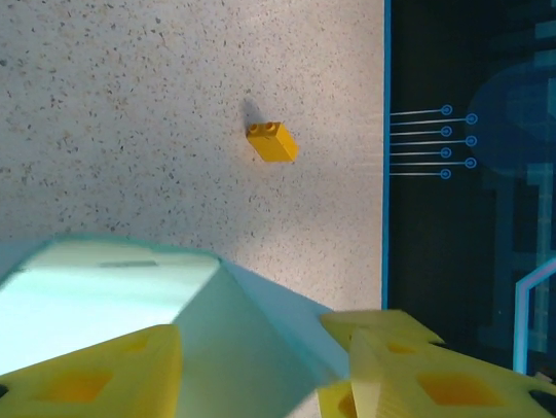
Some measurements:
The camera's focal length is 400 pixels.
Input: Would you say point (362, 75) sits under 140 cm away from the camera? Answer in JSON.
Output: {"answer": true}
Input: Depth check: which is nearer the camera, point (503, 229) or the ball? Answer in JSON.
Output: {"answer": null}
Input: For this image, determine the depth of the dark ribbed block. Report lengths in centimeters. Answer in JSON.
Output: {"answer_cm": null}
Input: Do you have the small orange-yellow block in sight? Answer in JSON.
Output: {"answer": true}
